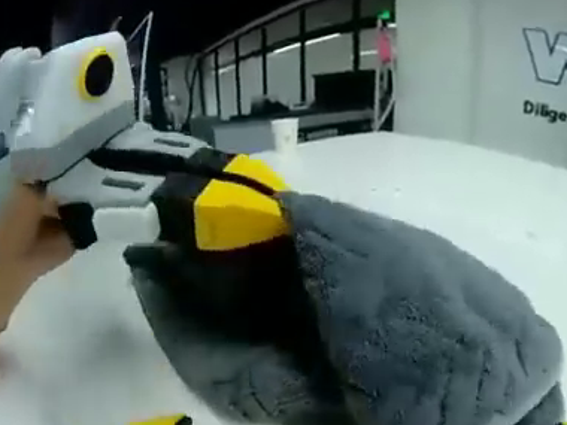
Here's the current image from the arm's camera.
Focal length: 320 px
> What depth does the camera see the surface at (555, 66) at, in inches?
approx. 59.7 inches
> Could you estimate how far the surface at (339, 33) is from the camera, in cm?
approx. 359.2 centimeters
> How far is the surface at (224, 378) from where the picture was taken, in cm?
approx. 15.3 centimeters
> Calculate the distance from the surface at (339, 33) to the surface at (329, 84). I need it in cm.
approx. 76.5 centimeters
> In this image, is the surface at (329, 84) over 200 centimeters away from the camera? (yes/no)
yes
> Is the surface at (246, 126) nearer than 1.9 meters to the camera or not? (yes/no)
no
